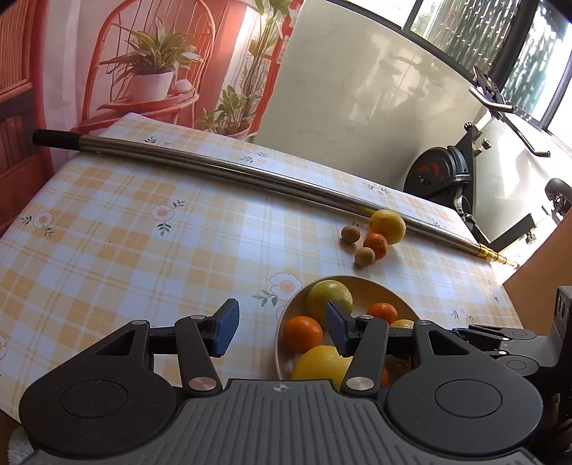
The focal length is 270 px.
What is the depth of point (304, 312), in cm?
25.8
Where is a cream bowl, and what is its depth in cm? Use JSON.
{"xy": [286, 315], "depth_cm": 24.0}
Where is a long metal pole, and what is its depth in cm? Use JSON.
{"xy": [222, 168], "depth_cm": 38.5}
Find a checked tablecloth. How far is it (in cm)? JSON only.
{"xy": [124, 232], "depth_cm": 27.0}
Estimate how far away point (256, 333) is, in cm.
24.5
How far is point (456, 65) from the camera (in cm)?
107.8
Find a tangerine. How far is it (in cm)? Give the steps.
Pixel: (376, 245)
Edge pixels: (366, 234), (386, 254)
Span in the image = √((386 − 366)² + (254 − 234)²) = 28 px
Actual span ≈ 4.1 cm
Distance = focal length × actual span ÷ span in the image = 270 × 4.1 ÷ 28 = 39.5 cm
